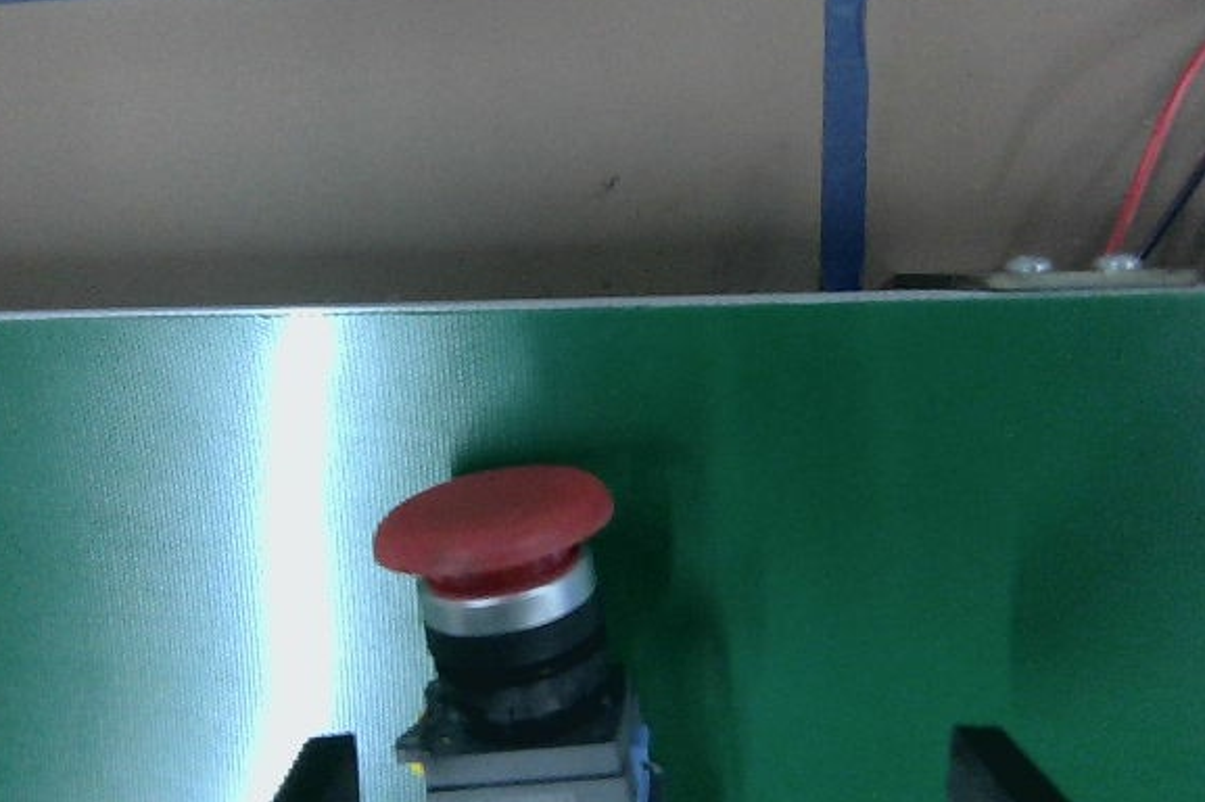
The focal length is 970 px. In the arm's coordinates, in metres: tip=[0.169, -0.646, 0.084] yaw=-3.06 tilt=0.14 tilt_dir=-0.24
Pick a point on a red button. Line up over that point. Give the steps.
Red button: pixel (491, 533)
Where the gripper would land: (647, 752)
Offset right in the image ≈ -0.022 m
Offset up in the image ≈ 0.038 m
Image right, in the arm's axes = (cos(yaw), sin(yaw)) = (cos(-3.06), sin(-3.06)) = (-0.997, -0.082)
Image up, in the arm's axes = (-sin(yaw), cos(yaw)) = (0.082, -0.997)
Move = offset right * image right + offset up * image up = -0.022 * (-0.997, -0.082) + 0.038 * (0.082, -0.997) = (0.025, -0.036) m
New position = tip + move = (0.169, -0.646) + (0.025, -0.036) = (0.194, -0.682) m
Length of the move = sqrt(0.025^2 + (-0.036)^2) = 0.044 m
Lined up before the move (within 0.02 m)? 0.044 >= 0.02, so no
